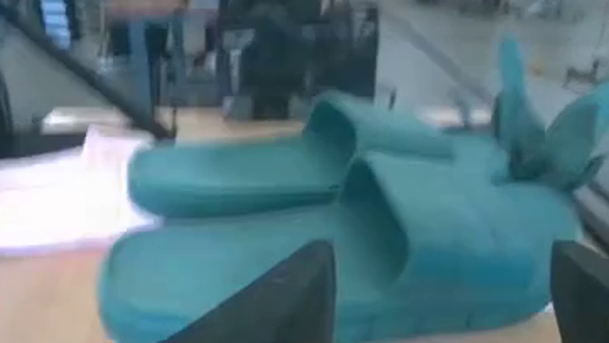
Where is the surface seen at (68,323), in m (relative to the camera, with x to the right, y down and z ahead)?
(-0.201, 0.131, 0.499)

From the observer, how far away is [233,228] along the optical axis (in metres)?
0.315

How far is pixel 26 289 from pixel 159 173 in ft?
0.917

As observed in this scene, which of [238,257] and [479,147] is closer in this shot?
[238,257]

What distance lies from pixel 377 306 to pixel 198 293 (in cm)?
8.5

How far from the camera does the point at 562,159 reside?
1.496ft

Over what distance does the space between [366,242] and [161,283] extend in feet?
0.363

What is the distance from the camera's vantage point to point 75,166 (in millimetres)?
724

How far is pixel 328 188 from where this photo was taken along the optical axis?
34.5 centimetres

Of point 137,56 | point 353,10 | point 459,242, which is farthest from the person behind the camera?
point 137,56

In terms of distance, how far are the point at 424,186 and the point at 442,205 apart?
16mm

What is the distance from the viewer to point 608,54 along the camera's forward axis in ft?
13.235

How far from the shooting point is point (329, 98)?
383 mm

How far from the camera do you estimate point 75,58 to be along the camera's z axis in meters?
0.742

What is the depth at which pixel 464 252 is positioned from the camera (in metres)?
0.265

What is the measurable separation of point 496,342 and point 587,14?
4542 millimetres

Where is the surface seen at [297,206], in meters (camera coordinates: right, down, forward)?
(-0.003, 0.022, 0.337)

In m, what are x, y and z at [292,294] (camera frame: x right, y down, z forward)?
(-0.002, 0.019, 0.083)

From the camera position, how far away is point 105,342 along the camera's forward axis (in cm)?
47.5

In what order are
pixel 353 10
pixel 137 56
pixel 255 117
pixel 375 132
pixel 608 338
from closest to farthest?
pixel 608 338, pixel 375 132, pixel 353 10, pixel 255 117, pixel 137 56

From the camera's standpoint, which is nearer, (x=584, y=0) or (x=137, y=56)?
(x=137, y=56)

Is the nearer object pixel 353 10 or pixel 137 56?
pixel 353 10

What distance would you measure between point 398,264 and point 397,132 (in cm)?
10.1
